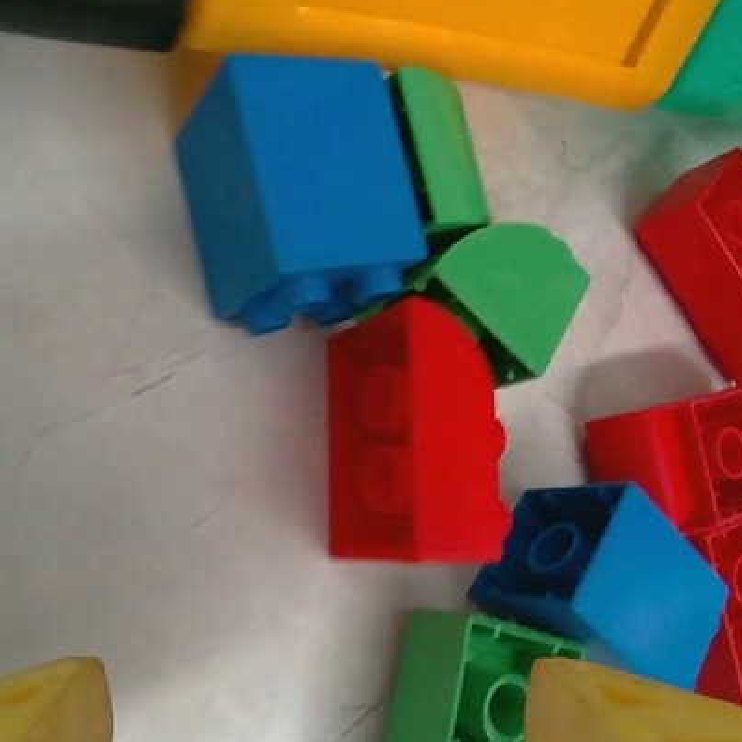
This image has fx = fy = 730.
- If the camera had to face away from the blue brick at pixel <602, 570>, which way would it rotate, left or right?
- Left
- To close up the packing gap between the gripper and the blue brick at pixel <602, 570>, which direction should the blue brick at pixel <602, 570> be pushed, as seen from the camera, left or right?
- Left
